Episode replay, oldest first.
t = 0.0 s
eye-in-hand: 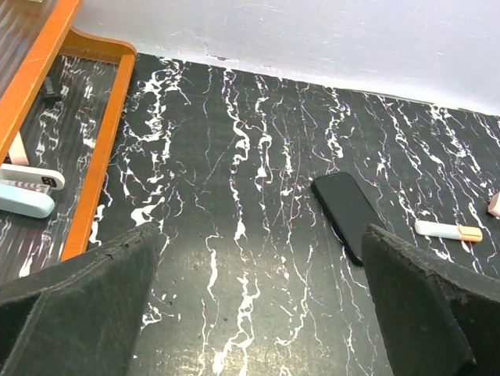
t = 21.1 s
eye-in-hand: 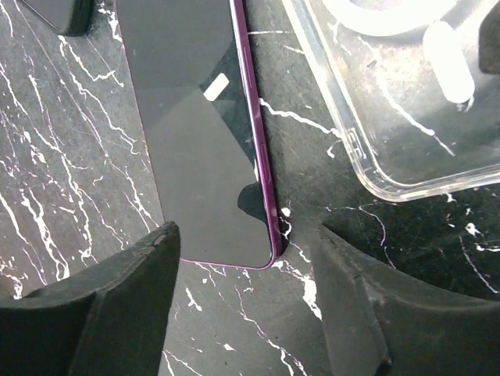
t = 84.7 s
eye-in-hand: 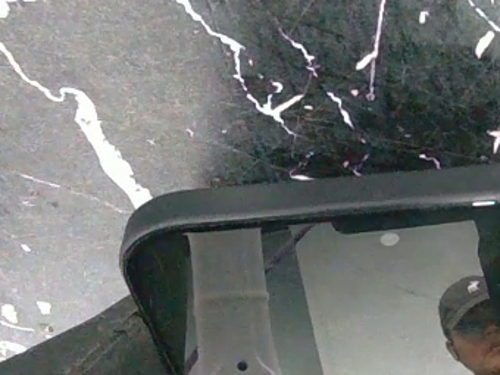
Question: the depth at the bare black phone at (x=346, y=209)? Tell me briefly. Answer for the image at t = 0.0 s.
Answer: Estimated at 19.6 in.

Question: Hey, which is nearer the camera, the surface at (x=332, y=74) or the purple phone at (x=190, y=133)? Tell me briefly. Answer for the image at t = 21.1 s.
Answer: The surface at (x=332, y=74) is the nearer one.

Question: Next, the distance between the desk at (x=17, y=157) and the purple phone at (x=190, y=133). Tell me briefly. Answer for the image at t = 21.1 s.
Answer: It's about 7.5 in.

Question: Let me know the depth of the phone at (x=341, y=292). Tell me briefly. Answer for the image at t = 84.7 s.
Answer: Close to 4.3 in.

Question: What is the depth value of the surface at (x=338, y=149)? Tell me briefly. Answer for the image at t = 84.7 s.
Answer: Estimated at 5.0 in.

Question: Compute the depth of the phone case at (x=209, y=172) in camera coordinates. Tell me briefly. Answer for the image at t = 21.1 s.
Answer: The phone case at (x=209, y=172) sits about 6.9 in away.

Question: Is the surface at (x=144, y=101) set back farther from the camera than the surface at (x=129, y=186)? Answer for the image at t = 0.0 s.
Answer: Yes.

